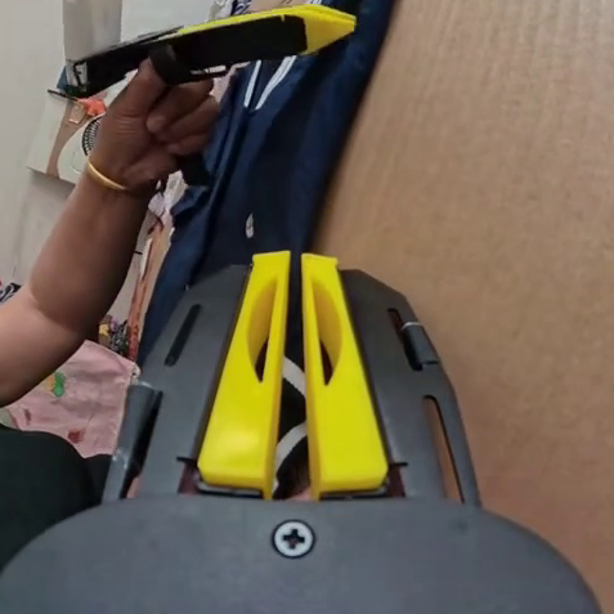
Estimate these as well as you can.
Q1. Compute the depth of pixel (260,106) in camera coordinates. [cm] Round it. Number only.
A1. 45

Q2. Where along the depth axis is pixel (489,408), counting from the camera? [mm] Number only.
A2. 139

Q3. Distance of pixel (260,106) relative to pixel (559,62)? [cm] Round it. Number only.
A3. 41

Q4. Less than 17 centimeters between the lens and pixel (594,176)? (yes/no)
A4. yes

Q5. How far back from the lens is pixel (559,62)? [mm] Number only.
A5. 121

